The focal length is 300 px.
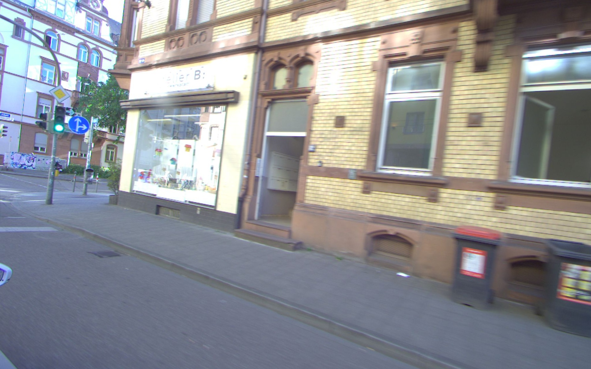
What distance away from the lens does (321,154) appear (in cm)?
661

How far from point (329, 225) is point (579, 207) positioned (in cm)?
393

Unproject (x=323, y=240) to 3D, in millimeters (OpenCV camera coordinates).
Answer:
(568, 976, 6388)

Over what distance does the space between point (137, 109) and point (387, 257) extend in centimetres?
900

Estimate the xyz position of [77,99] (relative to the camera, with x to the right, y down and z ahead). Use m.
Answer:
(-27.05, -11.06, 37.49)

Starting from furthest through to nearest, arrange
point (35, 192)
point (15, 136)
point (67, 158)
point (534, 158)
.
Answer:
point (67, 158), point (15, 136), point (35, 192), point (534, 158)

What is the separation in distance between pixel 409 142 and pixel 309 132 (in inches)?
208

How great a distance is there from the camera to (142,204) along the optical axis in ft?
31.8

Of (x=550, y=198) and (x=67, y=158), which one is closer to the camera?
(x=550, y=198)

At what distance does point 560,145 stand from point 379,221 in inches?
268

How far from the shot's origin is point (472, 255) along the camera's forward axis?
4.24 meters

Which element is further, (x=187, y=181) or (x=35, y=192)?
(x=35, y=192)

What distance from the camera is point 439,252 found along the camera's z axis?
522cm

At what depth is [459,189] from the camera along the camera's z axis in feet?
17.0

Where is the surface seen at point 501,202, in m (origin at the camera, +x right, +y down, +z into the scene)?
(3.26, 0.15, 4.83)

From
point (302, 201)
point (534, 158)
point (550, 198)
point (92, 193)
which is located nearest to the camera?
point (550, 198)

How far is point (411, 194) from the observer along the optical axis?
18.4ft

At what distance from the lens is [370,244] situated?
5916 mm

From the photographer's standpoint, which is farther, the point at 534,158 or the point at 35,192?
the point at 35,192

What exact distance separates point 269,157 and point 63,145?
40509mm

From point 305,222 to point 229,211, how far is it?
2179 millimetres

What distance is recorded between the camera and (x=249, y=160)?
762 centimetres

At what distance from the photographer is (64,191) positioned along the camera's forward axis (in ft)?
52.9
